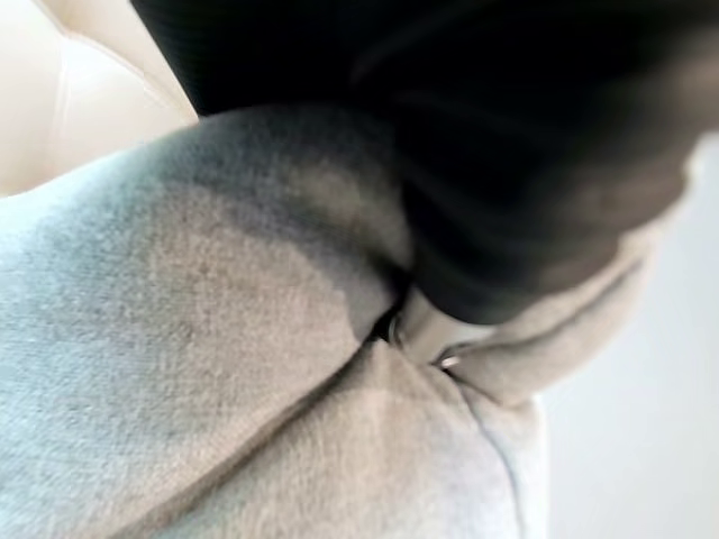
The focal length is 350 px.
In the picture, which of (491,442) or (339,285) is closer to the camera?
(339,285)

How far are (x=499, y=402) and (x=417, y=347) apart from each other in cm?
3.0

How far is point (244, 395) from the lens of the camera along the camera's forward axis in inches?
2.60

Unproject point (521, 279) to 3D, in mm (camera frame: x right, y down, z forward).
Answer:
(30, -2, 68)

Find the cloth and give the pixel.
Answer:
(202, 370)

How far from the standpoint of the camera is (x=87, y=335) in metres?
0.06

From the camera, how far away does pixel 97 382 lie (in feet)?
0.20

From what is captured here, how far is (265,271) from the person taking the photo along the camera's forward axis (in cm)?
6.5

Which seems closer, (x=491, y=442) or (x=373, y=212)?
(x=373, y=212)

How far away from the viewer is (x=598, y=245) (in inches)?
2.52

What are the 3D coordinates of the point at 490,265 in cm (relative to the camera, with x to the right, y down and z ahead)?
(2.4, -0.5, 6.8)

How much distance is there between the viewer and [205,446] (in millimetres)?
65

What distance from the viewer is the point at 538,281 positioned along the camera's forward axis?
0.225 ft

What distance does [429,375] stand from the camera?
0.09 metres

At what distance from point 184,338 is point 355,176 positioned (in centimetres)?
4.2

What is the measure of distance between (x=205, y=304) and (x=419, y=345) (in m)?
0.05
